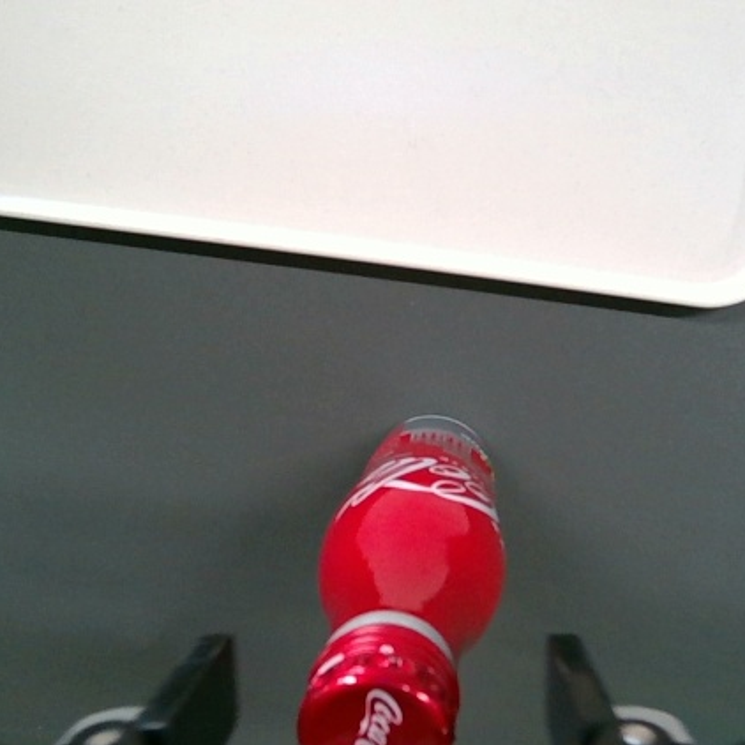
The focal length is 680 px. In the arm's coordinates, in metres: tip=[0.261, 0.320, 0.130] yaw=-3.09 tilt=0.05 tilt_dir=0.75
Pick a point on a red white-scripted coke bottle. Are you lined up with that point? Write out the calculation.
Red white-scripted coke bottle: at (410, 569)
Spot straight below the gripper: (382, 658)
Error right in the picture ~ 0.007 m
Error up in the picture ~ 0.019 m
Picture right, in the arm's axes = (cos(yaw), sin(yaw)) = (cos(-3.09), sin(-3.09)) = (-0.999, -0.052)
Picture up, in the arm's axes = (-sin(yaw), cos(yaw)) = (0.052, -0.999)
Move = error right * picture right + error up * picture up = 0.007 * (-0.999, -0.052) + 0.019 * (0.052, -0.999) = (-0.006, -0.019) m
Target = tip + move = (0.261, 0.320) + (-0.006, -0.019) = (0.255, 0.301) m
Length of the move = sqrt((-0.006)**2 + (-0.019)**2) = 0.01992 m
Lined up (within 0.02 m)? 0.01992 < 0.02, so yes
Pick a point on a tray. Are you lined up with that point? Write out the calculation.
Tray: at (622, 149)
Spot straight below the gripper: (382, 658)
Error right in the picture ~ 0.086 m
Error up in the picture ~ 0.141 m
Picture right, in the arm's axes = (cos(yaw), sin(yaw)) = (cos(-3.09), sin(-3.09)) = (-0.999, -0.052)
Picture up, in the arm's axes = (-sin(yaw), cos(yaw)) = (0.052, -0.999)
Move = error right * picture right + error up * picture up = 0.086 * (-0.999, -0.052) + 0.141 * (0.052, -0.999) = (-0.079, -0.145) m
Target = tip + move = (0.261, 0.320) + (-0.079, -0.145) = (0.182, 0.175) m
Length of the move = sqrt((-0.079)**2 + (-0.145)**2) = 0.165 m
Lined up (within 0.02 m)? 0.165 >= 0.02, so no
